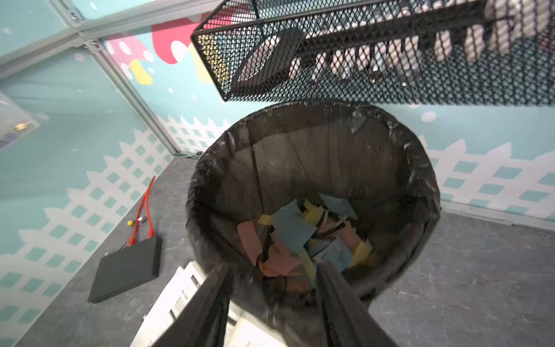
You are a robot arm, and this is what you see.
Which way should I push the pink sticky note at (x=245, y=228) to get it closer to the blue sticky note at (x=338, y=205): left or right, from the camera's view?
right
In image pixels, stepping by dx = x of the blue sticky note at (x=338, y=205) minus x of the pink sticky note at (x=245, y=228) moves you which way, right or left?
right
